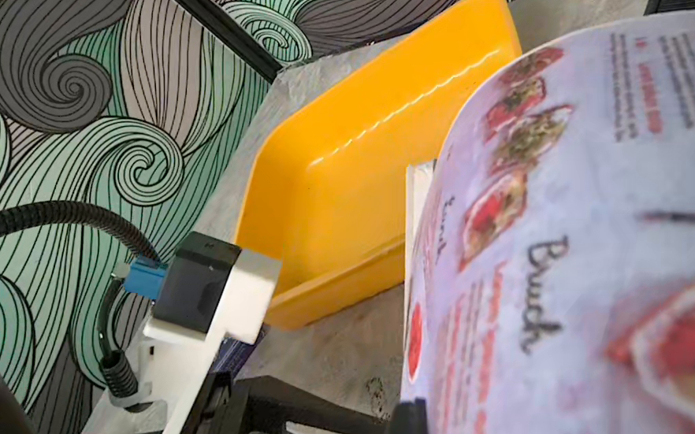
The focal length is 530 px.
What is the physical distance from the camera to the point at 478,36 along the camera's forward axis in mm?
526

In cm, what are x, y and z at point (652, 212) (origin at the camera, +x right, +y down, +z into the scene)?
(4.6, -0.1, 7.6)

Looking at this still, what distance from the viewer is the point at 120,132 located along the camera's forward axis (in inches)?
33.38

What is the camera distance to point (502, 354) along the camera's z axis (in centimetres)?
8.0

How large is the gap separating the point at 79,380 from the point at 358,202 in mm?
484

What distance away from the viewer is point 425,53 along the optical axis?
1.855ft

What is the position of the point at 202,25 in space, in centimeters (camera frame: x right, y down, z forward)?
(-24.0, -30.8, 91.1)

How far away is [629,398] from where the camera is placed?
0.068 m

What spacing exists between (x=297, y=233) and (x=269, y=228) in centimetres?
3.3

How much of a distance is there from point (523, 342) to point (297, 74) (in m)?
0.827

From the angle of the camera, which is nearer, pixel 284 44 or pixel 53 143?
pixel 53 143

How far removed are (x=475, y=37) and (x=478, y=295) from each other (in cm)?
49.2

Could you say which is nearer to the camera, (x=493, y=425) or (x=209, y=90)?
(x=493, y=425)

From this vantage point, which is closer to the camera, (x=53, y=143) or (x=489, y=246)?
(x=489, y=246)

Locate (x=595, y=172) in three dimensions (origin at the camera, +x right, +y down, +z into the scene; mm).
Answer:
(42, -7, 84)

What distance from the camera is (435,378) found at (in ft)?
0.297

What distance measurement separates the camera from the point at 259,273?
0.248 m

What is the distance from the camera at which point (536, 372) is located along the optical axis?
0.250ft

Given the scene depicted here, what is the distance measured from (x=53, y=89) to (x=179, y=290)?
659mm

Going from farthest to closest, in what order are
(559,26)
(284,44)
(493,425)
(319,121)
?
(284,44) > (319,121) > (559,26) > (493,425)

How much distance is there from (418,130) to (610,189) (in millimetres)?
509

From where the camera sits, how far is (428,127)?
56.8 centimetres

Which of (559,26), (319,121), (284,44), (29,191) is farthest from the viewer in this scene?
(284,44)
